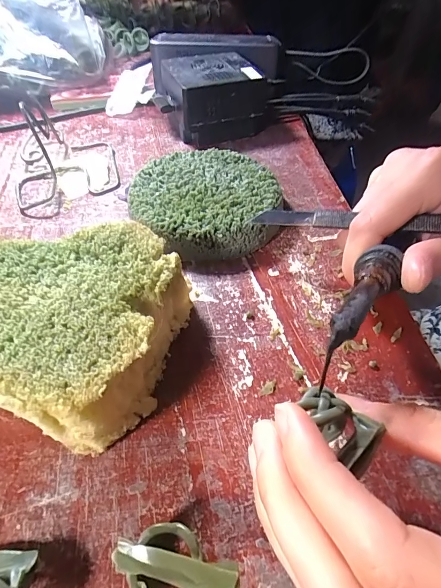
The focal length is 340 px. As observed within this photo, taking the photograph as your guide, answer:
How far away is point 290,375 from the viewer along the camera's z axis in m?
0.167

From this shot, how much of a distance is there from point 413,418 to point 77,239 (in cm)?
15.8

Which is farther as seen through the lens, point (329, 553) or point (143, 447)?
point (143, 447)

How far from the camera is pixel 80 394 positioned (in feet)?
0.382

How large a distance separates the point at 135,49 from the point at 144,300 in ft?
1.512

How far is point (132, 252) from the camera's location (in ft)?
0.529

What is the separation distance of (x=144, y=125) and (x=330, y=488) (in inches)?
13.67

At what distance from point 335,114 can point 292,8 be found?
395mm

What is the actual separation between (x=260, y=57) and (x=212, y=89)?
9.1cm

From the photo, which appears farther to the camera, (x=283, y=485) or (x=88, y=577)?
(x=88, y=577)

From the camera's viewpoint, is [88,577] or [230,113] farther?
[230,113]

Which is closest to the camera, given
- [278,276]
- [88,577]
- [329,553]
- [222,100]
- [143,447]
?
[329,553]

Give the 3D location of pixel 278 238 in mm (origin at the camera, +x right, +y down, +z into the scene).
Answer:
(39, -37, 229)

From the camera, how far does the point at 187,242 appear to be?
0.206 meters

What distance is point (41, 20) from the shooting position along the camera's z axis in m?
0.318

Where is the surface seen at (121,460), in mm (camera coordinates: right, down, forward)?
(-41, 69, 142)

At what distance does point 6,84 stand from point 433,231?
0.392m

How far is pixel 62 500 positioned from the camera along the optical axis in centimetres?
13.2

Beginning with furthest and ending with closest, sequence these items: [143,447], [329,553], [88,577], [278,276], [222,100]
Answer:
[222,100]
[278,276]
[143,447]
[88,577]
[329,553]

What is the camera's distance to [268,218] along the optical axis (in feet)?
0.654

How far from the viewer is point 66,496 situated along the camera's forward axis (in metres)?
0.133

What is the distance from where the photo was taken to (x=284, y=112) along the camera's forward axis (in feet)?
1.146

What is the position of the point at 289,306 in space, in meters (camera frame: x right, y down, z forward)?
(0.039, 0.007, 0.195)
